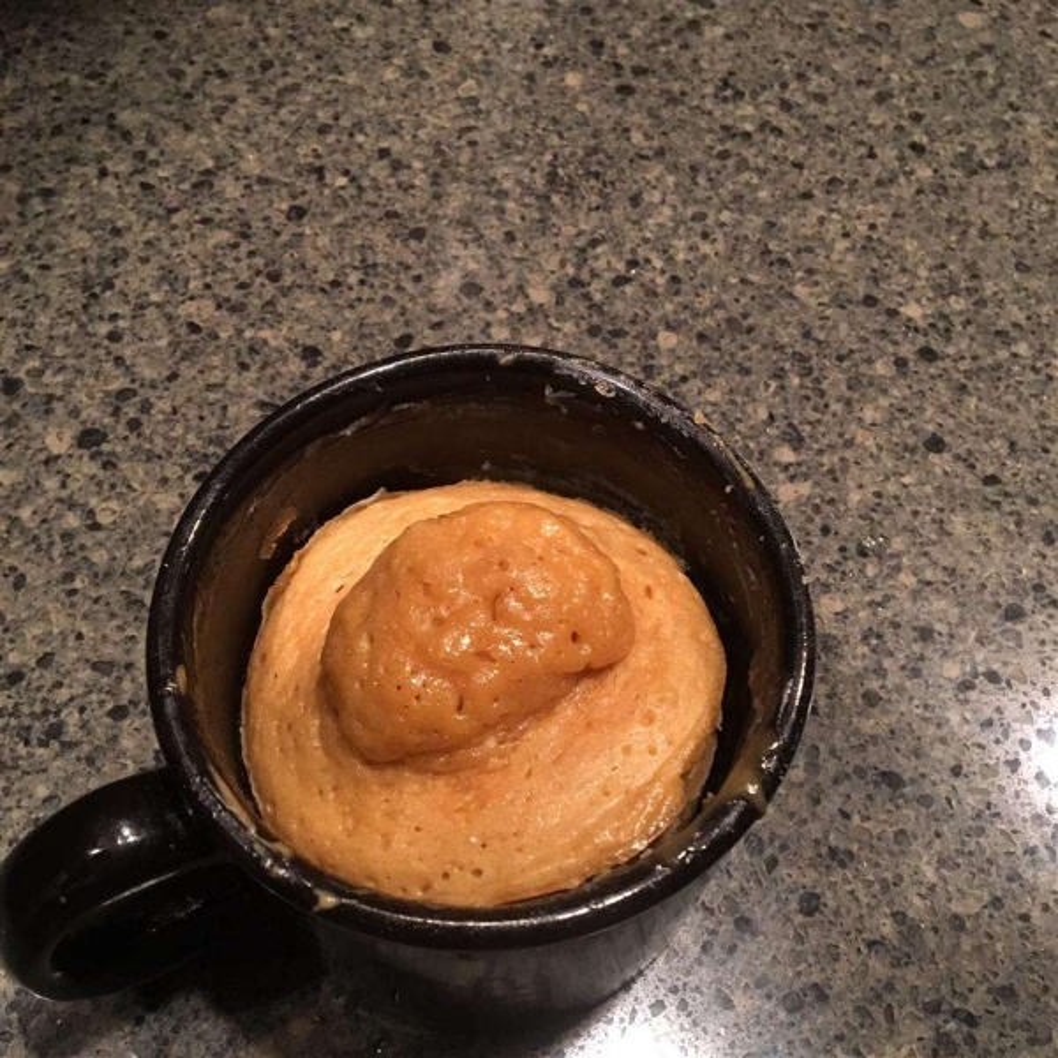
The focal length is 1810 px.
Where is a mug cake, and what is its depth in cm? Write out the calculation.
Position in the image: (478, 693)
Edges: (242, 729), (722, 658)
Size in the image = sqrt((722 - 242)**2 + (729 - 658)**2) = 485 px
True size ~ 6.8 cm
Distance from the camera = focal length * true size / size in the image = 1810 * 6.8 / 485 = 25.4 cm
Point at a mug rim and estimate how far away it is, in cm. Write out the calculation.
Position in the image: (432, 916)
Edges: (157, 720), (813, 635)
Size in the image = sqrt((813 - 157)**2 + (720 - 635)**2) = 661 px
True size ~ 8.8 cm
Distance from the camera = focal length * true size / size in the image = 1810 * 8.8 / 661 = 24.1 cm
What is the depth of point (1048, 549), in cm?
35.8
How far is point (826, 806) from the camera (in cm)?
32.4
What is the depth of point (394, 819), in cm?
25.1
